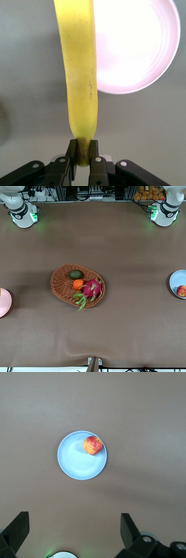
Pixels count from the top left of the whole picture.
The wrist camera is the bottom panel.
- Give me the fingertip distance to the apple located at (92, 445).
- 429 mm
